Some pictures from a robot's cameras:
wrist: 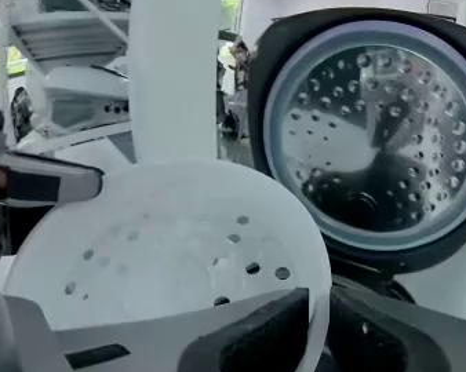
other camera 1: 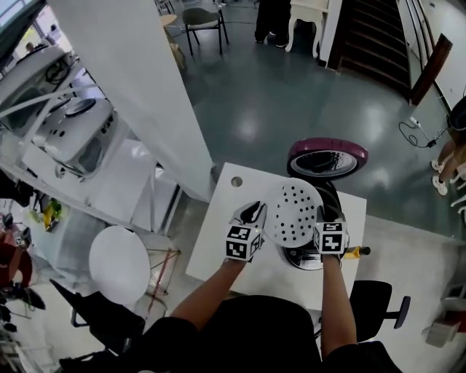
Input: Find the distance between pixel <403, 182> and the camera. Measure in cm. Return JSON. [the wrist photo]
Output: {"answer_cm": 15.0}
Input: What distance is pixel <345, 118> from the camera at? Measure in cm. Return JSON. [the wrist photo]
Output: {"answer_cm": 16.7}
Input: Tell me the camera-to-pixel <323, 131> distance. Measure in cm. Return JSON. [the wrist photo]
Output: {"answer_cm": 18.8}
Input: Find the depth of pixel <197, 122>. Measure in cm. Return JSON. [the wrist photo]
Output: {"answer_cm": 76.1}
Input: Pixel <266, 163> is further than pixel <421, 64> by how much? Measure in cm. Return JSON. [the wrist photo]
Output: {"answer_cm": 14.2}
